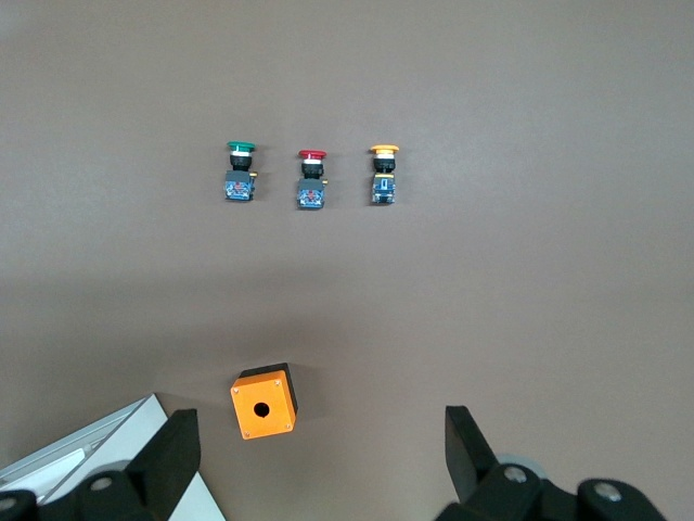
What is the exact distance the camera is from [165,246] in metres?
0.61

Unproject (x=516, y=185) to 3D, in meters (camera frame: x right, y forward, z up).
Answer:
(0.238, 0.595, 0.110)

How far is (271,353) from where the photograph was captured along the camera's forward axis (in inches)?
24.90

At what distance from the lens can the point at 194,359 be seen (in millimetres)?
635

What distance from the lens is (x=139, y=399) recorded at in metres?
0.64

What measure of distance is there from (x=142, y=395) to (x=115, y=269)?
0.20 metres

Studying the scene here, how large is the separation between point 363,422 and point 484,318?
24.3 centimetres

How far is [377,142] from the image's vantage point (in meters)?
0.59

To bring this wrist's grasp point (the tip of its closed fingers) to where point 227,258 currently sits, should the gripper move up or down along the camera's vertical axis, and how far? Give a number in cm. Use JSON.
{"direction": "up", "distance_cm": 6.5}

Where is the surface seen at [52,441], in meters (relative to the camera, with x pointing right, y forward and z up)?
(-0.467, 0.653, -0.281)

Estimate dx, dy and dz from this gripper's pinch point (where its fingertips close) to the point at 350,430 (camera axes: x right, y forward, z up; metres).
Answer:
(0.013, 0.485, -0.201)

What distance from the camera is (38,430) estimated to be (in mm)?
651

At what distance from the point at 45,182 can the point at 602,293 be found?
829 millimetres

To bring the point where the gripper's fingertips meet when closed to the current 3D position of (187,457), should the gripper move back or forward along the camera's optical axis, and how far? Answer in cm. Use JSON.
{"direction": "back", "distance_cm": 2.5}

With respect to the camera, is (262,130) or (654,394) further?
(654,394)

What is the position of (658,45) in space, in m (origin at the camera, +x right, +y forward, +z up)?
(0.420, 0.566, 0.295)

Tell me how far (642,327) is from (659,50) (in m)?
0.39

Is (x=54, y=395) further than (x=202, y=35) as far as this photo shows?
Yes

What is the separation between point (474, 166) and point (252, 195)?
1.040 feet

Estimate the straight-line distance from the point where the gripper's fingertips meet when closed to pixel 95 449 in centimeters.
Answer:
45.5

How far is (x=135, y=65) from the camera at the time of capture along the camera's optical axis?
57.7 centimetres

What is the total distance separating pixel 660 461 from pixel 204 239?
2.557 ft

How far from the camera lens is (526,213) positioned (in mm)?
601

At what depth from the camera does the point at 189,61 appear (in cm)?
57.6
